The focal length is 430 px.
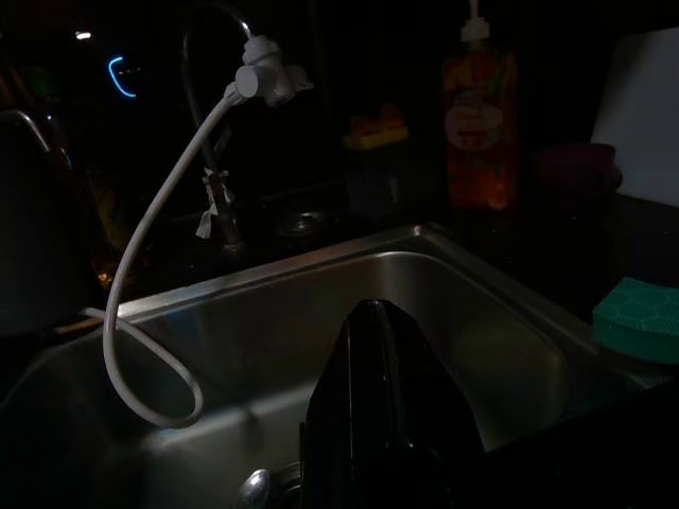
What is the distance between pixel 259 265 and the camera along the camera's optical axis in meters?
0.588

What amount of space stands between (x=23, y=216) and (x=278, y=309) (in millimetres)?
309

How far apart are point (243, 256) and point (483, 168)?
34.6 centimetres

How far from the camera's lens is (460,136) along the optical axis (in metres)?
0.564

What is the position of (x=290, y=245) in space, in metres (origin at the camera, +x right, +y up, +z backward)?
(-0.069, 0.003, -0.608)

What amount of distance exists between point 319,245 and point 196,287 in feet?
0.579

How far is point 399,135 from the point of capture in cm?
60.5

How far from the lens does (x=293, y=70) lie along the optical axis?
17.39 inches

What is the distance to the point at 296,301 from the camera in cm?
58.6

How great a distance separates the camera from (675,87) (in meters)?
0.491

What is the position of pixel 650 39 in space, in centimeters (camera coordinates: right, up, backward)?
(37.8, 25.1, -51.6)

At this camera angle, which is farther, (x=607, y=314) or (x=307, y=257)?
(x=307, y=257)

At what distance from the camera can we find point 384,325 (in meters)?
0.089

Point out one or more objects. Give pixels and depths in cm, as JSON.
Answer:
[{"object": "green sponge", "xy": [637, 317], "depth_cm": 28.8}]

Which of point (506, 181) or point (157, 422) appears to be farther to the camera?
point (506, 181)

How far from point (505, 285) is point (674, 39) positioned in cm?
35.5

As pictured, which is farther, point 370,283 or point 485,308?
point 370,283

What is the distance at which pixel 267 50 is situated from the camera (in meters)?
0.419
